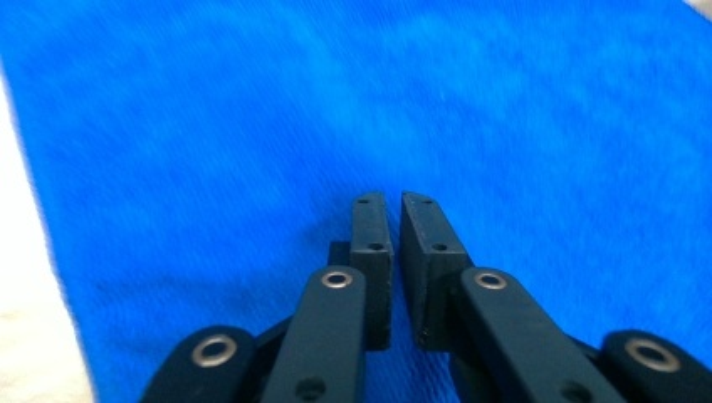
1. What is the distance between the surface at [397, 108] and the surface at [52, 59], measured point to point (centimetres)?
13.6
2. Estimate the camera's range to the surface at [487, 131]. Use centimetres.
15.7
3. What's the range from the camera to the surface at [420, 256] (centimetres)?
7.7
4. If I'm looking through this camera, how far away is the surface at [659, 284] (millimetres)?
125
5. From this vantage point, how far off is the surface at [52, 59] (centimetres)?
13.9
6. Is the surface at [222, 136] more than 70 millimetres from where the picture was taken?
yes
